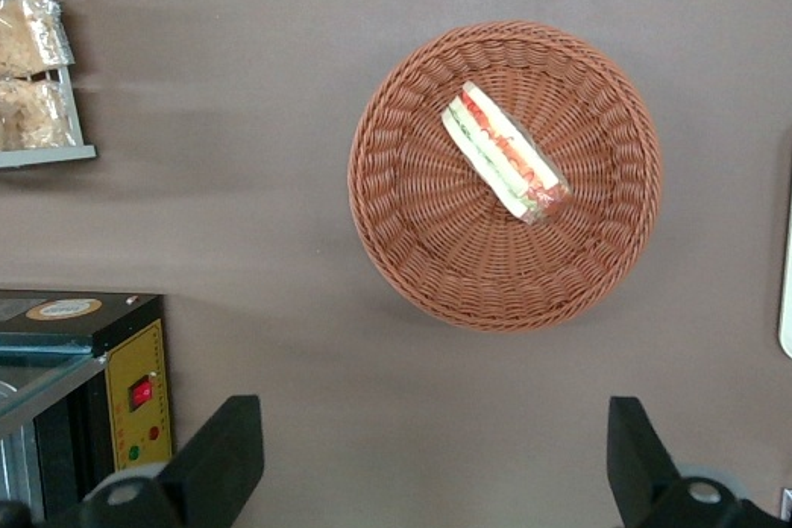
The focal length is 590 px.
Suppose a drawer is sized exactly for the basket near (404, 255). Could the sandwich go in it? yes
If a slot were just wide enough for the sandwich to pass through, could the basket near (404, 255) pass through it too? no
